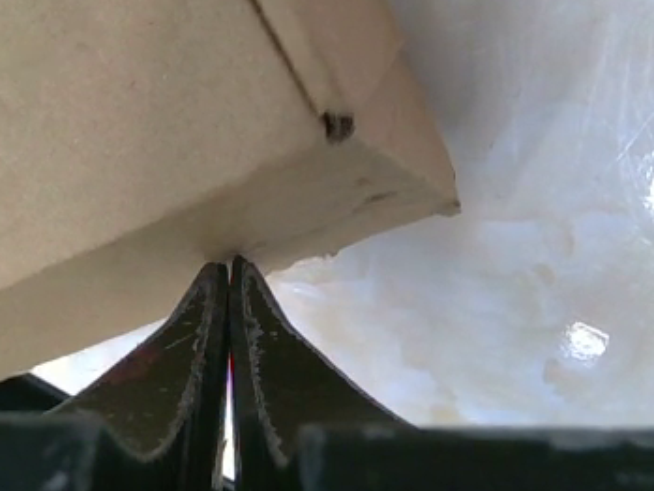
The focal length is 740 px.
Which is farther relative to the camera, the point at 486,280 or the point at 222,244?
the point at 486,280

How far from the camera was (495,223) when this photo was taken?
0.162m

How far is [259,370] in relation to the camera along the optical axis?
0.302 ft

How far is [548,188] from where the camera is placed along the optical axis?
6.13 inches

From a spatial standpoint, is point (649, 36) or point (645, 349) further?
point (645, 349)

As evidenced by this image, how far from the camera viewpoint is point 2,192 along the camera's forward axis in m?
0.125

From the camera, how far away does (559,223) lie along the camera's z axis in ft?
0.519

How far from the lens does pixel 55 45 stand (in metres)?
0.110

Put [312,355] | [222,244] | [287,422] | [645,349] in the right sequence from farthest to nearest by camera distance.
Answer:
1. [645,349]
2. [222,244]
3. [312,355]
4. [287,422]

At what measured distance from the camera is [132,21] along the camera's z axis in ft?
0.344

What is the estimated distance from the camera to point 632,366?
0.166 meters

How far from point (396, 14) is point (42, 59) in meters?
0.073

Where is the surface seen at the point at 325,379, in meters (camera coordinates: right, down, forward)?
(0.000, 0.016, 0.091)

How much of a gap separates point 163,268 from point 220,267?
0.036 feet

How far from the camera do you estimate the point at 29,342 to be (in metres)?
0.163

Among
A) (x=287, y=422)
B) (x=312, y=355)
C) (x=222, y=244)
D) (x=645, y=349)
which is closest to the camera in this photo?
(x=287, y=422)

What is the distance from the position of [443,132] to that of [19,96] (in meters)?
0.086

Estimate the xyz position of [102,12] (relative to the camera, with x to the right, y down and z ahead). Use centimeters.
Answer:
(-3.4, -3.5, 10.5)

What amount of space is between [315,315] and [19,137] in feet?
0.287

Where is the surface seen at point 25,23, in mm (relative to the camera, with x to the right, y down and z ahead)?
(-48, -35, 109)

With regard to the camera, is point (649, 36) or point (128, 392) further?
point (649, 36)

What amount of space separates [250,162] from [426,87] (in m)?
0.059

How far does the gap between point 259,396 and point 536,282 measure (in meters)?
0.096
